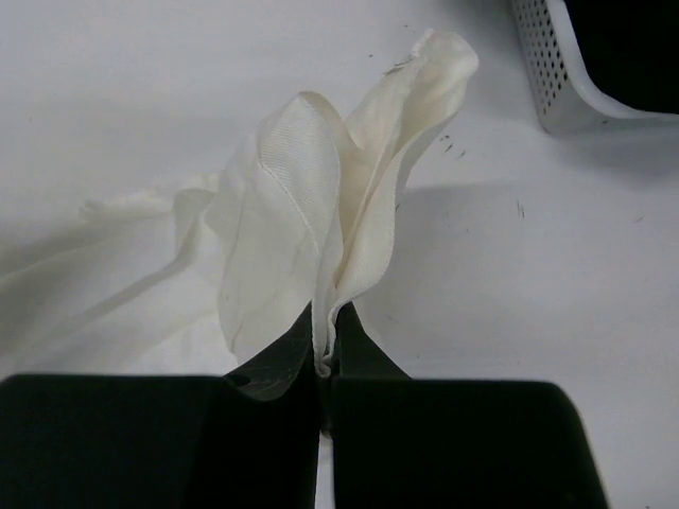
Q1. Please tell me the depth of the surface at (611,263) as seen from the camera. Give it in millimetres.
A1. 389 mm.

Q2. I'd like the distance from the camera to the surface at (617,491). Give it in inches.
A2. 13.5 in.

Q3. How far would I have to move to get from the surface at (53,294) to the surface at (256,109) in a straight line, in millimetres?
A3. 228 mm.

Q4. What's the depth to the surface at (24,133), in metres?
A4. 0.352 m.

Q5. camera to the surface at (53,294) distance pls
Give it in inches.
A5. 12.8 in.

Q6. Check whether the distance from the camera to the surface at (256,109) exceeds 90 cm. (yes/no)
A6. No.

